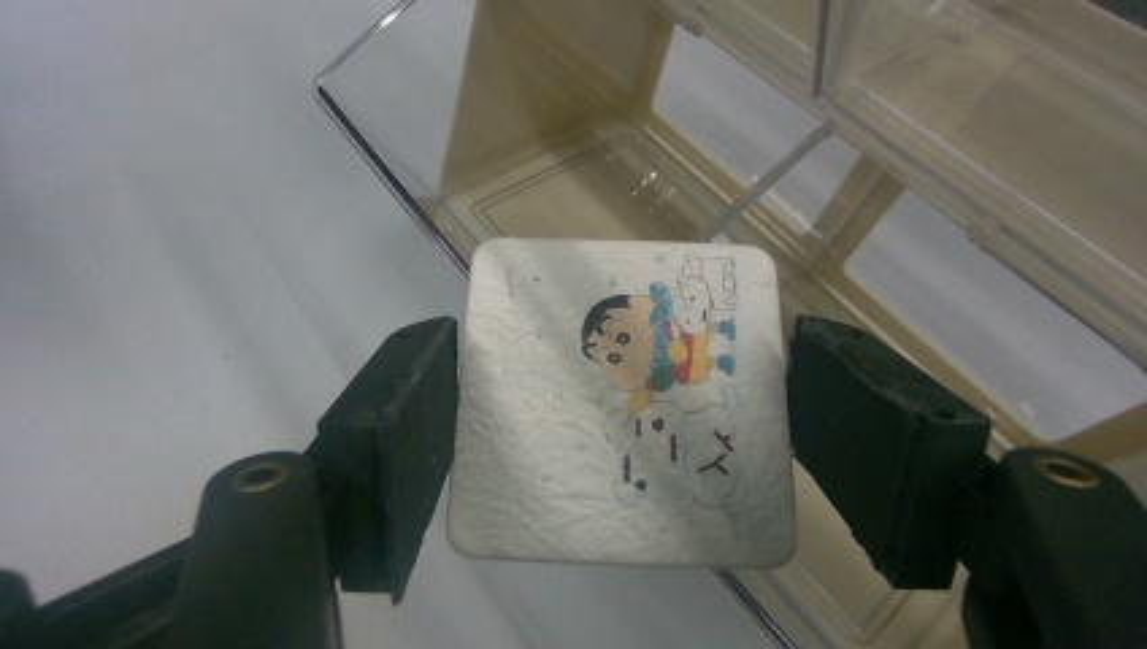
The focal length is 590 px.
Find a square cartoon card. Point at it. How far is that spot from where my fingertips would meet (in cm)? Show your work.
Where the fingertips would meet: pixel (619, 358), depth: about 11.2 cm
Square cartoon card: pixel (623, 455), depth: about 8.5 cm
Ahead = object depth - fingertip depth = 8.5 - 11.2 = -2.7 cm
Right of the fingertips: about -0.1 cm
Down from the fingertips: about 1.2 cm
Straight-line distance = sqrt(ahead^2 + right^2 + down^2) = sqrt((-2.7)^2 + (-0.1)^2 + 1.2^2) = 3.0 cm
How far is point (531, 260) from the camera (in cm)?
9.5
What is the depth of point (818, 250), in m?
0.26
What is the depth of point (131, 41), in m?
0.31
